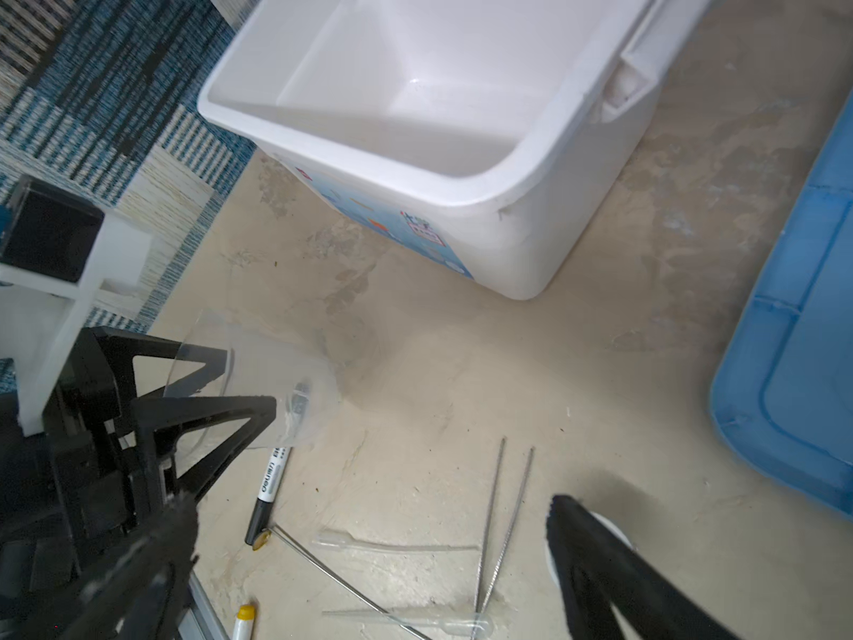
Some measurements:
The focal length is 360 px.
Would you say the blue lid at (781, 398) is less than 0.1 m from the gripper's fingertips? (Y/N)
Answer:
N.
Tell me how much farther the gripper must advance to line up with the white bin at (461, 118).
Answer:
I'd say 36.5 cm.
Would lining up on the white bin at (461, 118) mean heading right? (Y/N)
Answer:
Y.
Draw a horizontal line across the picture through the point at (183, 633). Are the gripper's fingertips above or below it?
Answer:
In the picture, the gripper's fingertips are above the point at (183, 633).
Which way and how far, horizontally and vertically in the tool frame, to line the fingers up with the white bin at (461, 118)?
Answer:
Move 9.9 cm to the right and 9.0 cm up.
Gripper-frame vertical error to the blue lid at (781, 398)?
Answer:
The gripper's vertical error to the blue lid at (781, 398), expressed in its own frame, is 4.2 cm down.
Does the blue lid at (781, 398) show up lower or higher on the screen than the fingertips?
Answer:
The blue lid at (781, 398) is higher in the camera image.
